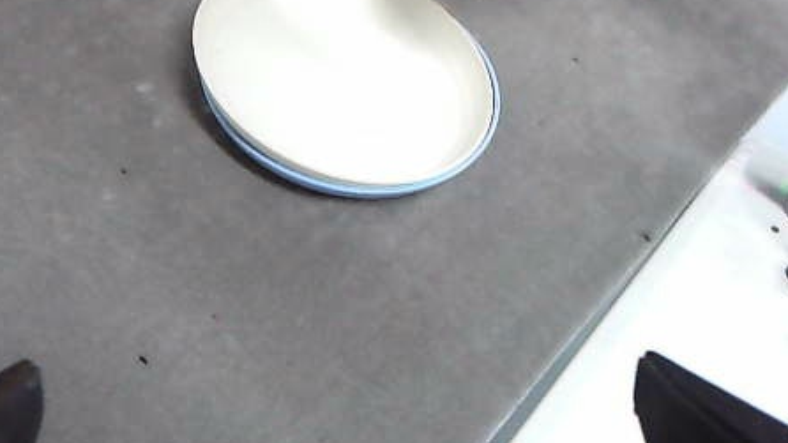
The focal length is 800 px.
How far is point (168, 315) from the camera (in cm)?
42.5
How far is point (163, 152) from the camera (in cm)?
48.9
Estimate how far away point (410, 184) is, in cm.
49.1
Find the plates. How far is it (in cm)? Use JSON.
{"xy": [347, 71], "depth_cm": 55.2}
